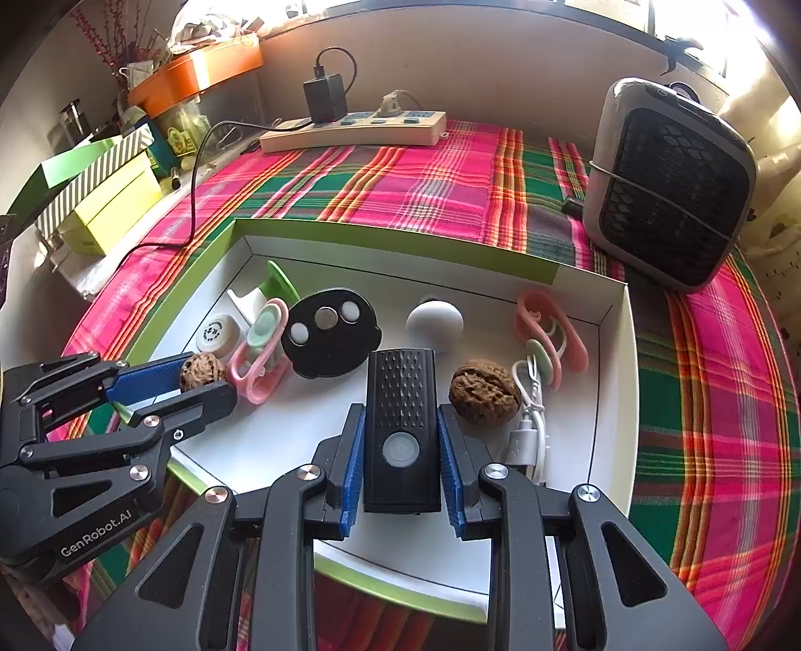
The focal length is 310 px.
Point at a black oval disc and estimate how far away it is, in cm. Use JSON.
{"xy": [328, 333], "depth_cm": 13.4}
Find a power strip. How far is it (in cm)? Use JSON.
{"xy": [356, 131], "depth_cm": 30.3}
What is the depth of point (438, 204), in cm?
21.8
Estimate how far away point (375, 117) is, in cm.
31.1
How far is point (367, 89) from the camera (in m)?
0.382
